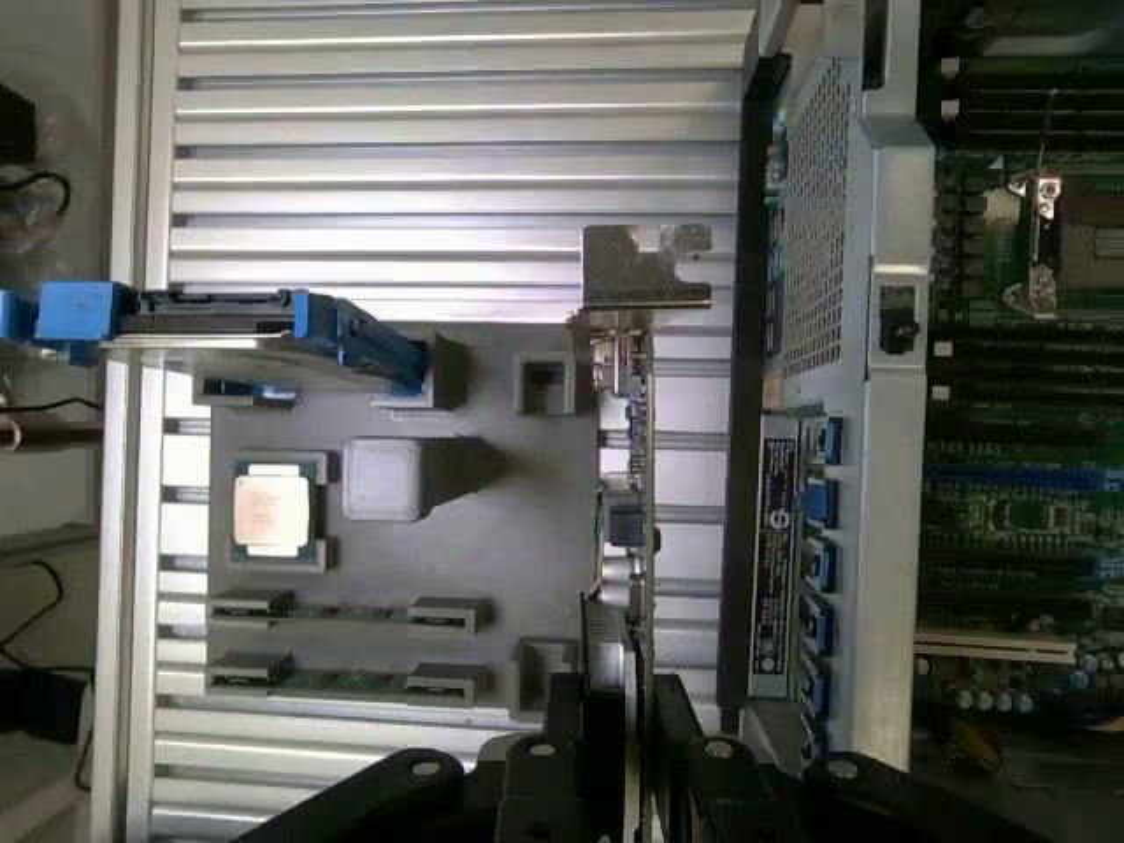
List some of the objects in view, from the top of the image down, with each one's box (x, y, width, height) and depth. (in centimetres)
green motherboard: [917, 60, 207, 664], 33.2 cm
white square block: [342, 437, 81, 85], 23.3 cm
CPU processor: [230, 451, 98, 120], 36.6 cm

